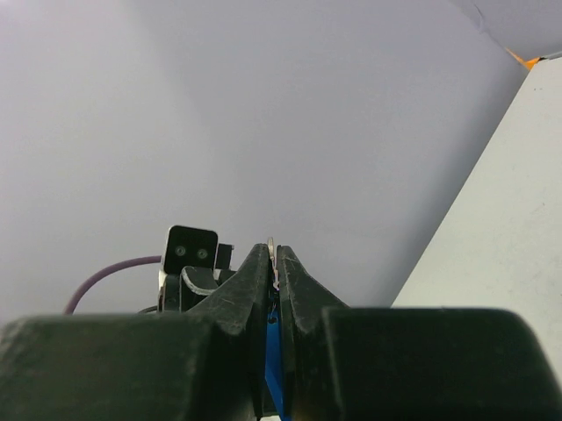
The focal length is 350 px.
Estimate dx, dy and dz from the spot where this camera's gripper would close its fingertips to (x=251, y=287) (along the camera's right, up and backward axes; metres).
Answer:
(-0.005, -0.003, 0.053)

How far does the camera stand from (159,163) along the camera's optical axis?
65.7 centimetres

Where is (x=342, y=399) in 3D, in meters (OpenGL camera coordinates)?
(0.006, -0.017, -0.030)

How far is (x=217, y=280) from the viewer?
26.3cm

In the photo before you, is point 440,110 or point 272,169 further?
point 440,110

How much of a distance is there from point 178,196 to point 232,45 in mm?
304

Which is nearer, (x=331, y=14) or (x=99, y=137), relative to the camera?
(x=99, y=137)

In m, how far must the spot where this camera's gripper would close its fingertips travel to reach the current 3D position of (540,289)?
0.525

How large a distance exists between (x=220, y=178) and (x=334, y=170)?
0.774ft

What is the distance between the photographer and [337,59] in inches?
27.19

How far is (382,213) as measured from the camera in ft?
2.522

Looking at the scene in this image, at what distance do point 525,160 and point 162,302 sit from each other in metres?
0.681

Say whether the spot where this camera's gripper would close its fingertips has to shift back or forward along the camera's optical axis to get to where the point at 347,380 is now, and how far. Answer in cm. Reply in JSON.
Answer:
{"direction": "back", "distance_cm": 11.8}

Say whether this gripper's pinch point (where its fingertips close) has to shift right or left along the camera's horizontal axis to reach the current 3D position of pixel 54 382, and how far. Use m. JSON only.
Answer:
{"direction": "left", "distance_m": 0.016}

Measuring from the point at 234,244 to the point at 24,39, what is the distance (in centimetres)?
51.4

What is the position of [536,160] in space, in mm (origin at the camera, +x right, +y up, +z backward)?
(461, 88, -610)

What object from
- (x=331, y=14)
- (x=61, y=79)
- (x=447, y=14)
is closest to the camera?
(x=61, y=79)

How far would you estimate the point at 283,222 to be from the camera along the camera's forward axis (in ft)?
2.382

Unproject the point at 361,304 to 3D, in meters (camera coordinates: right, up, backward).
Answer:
(0.190, -0.221, -0.797)

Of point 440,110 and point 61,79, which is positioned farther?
point 440,110

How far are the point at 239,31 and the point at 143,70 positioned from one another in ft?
0.628

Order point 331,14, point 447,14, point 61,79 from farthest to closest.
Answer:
point 447,14, point 331,14, point 61,79

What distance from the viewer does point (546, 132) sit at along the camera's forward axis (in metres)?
0.620

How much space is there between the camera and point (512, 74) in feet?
2.539

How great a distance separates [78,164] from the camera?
629 millimetres

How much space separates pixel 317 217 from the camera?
29.12 inches

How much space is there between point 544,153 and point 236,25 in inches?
23.68
